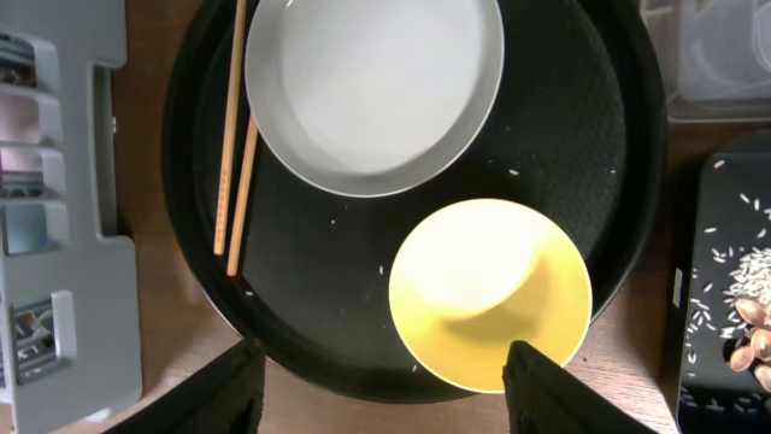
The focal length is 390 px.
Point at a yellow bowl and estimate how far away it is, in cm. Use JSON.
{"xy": [490, 287], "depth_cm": 27.9}
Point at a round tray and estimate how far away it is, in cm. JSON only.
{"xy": [563, 156], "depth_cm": 26.1}
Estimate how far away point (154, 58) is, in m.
0.341
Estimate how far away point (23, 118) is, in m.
0.283
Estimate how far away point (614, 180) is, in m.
0.255
